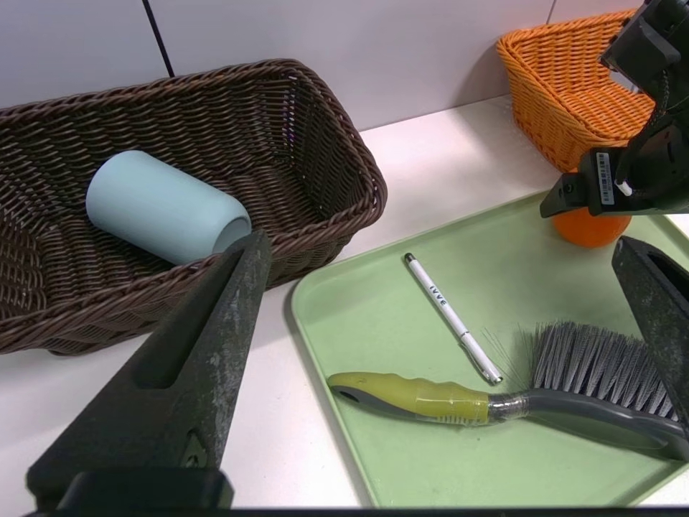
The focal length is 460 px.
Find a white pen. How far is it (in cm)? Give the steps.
Pixel: (453, 317)
Edge pixels: (404, 256), (498, 383)
Size in pixels = √((498 − 404)² + (383 − 256)²) = 158 px
Physical size ≈ 13.6 cm
Distance from the camera = focal length × physical size / size in pixels = 460 × 13.6 / 158 = 39.6 cm
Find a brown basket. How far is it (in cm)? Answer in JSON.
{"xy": [319, 143], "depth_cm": 40.8}
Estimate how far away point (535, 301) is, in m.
0.412
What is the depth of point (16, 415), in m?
0.323
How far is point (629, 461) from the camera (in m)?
0.338
